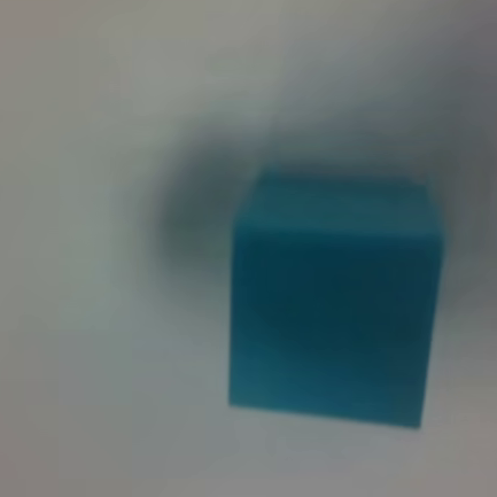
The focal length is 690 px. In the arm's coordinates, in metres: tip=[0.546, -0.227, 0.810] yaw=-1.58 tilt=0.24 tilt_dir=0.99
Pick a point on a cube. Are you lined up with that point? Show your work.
Cube: at (333, 297)
Spot straight below the gripper: (247, 365)
Gap right in the picture: about 0.016 m
Gap up in the picture: about 0.015 m
Picture right, in the arm's axes = (cos(yaw), sin(yaw)) = (cos(-1.58), sin(-1.58)) = (-0.009, -1.000)
Picture up, in the arm's axes = (-sin(yaw), cos(yaw)) = (1.000, -0.009)
Move = gap right * picture right + gap up * picture up = 0.016 * (-0.009, -1.000) + 0.015 * (1.000, -0.009) = (0.015, -0.016) m
New position = tip + move = (0.546, -0.227) + (0.015, -0.016) = (0.561, -0.243) m
Distance to move = sqrt(0.015^2 + (-0.016)^2) = 0.022 m
Lined up (within 0.02 m)? 0.022 >= 0.02, so no
